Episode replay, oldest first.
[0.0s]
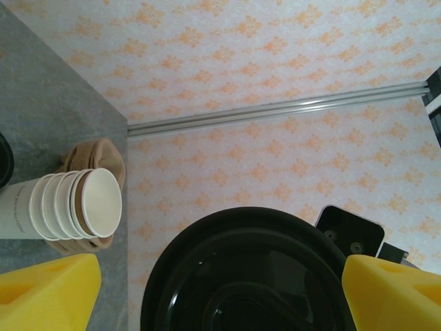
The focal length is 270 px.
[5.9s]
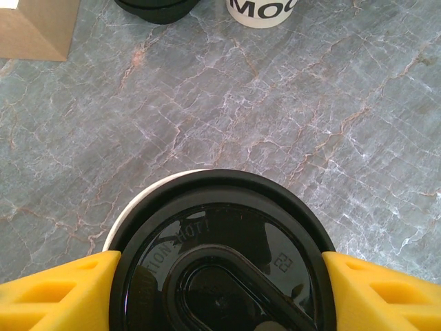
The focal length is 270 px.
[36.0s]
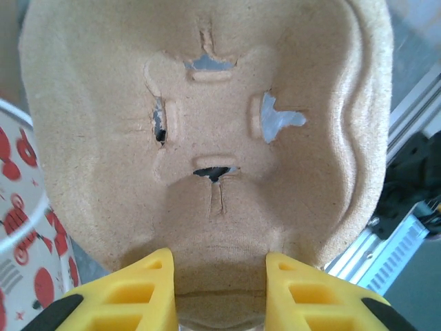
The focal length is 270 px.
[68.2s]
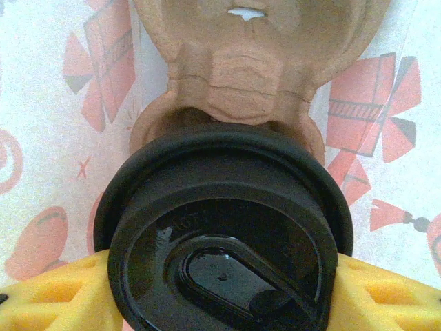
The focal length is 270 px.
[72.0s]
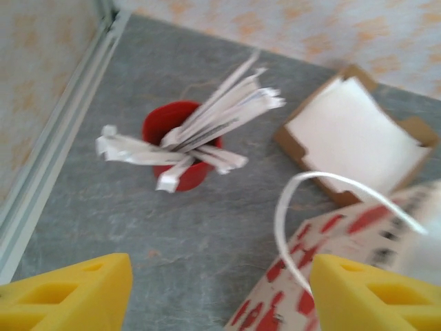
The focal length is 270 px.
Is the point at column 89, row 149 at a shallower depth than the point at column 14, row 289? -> No.
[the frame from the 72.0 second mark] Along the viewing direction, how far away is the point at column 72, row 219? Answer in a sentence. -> In camera coordinates, the point at column 72, row 219 has a depth of 0.396 m.
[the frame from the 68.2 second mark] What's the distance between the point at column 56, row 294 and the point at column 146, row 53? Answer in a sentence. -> The distance separating the point at column 56, row 294 and the point at column 146, row 53 is roughly 0.129 m.
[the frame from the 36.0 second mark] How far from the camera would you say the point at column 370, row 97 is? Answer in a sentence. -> The point at column 370, row 97 is at a depth of 0.076 m.
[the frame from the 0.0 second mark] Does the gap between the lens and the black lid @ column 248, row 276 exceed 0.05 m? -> Yes.
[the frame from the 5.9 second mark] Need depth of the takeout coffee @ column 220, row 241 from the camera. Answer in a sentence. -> The depth of the takeout coffee @ column 220, row 241 is 0.088 m.
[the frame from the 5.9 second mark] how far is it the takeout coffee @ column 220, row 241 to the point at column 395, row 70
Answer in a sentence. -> The takeout coffee @ column 220, row 241 and the point at column 395, row 70 sit about 0.220 m from each other.
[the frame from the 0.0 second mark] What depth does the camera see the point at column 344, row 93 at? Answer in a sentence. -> The image puts the point at column 344, row 93 at a depth of 0.846 m.
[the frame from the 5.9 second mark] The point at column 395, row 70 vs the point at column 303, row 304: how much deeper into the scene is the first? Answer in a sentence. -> Along the optical axis, the point at column 395, row 70 is offset behind the point at column 303, row 304 by 0.136 m.
